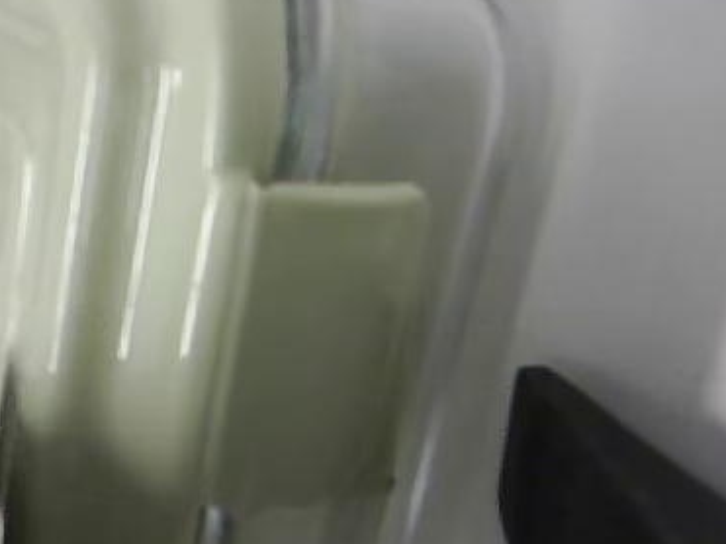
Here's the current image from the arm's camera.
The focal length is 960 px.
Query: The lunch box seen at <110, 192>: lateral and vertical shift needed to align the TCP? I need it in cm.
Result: left: 1.3; up: 3.7
